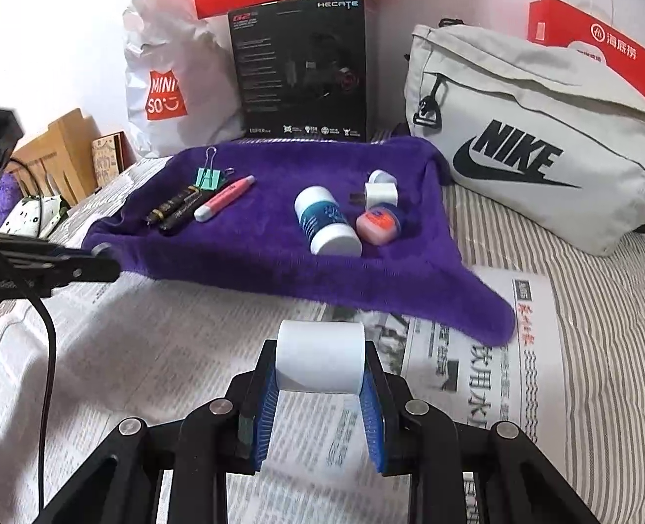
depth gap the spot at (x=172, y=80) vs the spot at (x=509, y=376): 19.8 cm
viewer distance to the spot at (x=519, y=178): 25.7 cm
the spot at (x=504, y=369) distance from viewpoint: 16.0 cm
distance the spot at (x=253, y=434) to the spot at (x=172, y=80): 47.4 cm
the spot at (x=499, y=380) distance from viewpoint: 15.6 cm
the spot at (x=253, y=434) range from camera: 6.8 cm
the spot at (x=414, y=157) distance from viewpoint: 31.5 cm
